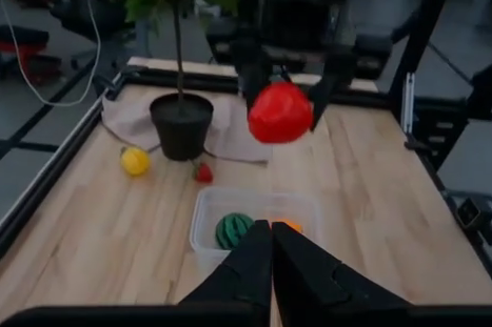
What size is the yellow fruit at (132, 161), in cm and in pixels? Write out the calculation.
True size ≈ 5.1 cm
Edges: (120, 161), (149, 161)
Apparent size = 149 − 120 = 29 px
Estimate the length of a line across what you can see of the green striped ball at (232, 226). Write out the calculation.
True size ≈ 5.4 cm
Edges: (219, 244), (242, 214)
Apparent size = √((242 − 219)² + (244 − 214)²) = 38 px
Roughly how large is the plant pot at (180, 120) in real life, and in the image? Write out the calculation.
True size ≈ 11.1 cm
Edges: (181, 102), (181, 160)
Apparent size = 160 − 102 = 58 px
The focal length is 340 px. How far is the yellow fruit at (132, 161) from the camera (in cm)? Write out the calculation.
Depth = focal length × true size / apparent size = 340 × 5.1 / 29 = 59.8 cm
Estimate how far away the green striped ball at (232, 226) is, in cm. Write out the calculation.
Depth = focal length × true size / apparent size = 340 × 5.4 / 38 = 48.3 cm
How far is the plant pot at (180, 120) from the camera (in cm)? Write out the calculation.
Depth = focal length × true size / apparent size = 340 × 11.1 / 58 = 65.1 cm
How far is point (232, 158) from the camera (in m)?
0.70
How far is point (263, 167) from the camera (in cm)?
68.8
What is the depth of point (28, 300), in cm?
43.1
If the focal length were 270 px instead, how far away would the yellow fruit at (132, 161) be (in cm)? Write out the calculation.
Depth = focal length × true size / apparent size = 270 × 5.1 / 29 = 47.5 cm
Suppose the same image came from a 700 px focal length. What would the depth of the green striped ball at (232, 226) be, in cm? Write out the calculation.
Depth = focal length × true size / apparent size = 700 × 5.4 / 38 = 99.5 cm
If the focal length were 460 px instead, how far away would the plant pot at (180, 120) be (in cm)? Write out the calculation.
Depth = focal length × true size / apparent size = 460 × 11.1 / 58 = 88.0 cm
